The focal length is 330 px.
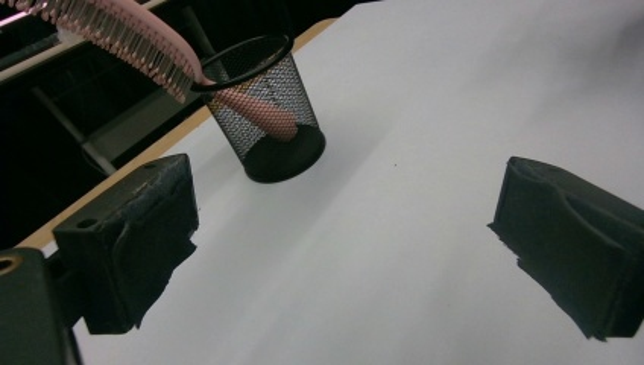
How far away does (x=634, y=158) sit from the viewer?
195 mm

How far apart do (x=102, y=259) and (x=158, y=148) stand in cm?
45.2

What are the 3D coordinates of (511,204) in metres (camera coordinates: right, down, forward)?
(0.050, 0.006, 0.086)

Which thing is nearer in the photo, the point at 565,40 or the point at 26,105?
the point at 565,40

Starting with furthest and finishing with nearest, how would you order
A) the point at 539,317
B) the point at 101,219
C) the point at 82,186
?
the point at 82,186 → the point at 539,317 → the point at 101,219

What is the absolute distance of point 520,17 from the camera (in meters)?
0.377

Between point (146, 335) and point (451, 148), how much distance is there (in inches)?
9.87

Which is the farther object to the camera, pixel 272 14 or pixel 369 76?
pixel 272 14

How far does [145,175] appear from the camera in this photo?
0.265ft

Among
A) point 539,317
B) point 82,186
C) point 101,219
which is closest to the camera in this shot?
point 101,219

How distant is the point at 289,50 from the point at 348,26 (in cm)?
35.4

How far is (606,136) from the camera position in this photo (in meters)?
0.214

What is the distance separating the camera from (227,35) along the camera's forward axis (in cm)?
223.0

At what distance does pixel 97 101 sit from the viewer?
1.480m

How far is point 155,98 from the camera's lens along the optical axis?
5.415 ft

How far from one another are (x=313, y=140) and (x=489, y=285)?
18.6 centimetres

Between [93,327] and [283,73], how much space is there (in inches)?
8.27

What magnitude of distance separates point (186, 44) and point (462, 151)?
0.210m

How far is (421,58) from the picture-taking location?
37.8 centimetres

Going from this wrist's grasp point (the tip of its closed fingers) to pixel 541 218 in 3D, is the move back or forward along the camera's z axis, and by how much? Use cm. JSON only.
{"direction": "back", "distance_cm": 3.6}

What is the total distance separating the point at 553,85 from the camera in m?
0.269

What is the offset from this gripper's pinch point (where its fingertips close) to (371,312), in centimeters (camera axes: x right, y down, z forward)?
(1.7, 6.4, 6.4)

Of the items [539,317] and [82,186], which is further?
[82,186]

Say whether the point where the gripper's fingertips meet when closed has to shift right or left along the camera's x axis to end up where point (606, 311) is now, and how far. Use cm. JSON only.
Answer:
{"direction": "right", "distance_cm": 4.4}

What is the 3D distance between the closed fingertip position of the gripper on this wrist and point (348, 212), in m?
0.125

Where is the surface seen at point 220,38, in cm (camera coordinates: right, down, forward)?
(-66.8, -96.1, 220.0)

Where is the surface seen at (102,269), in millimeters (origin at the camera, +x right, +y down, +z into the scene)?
(-42, 17, 63)
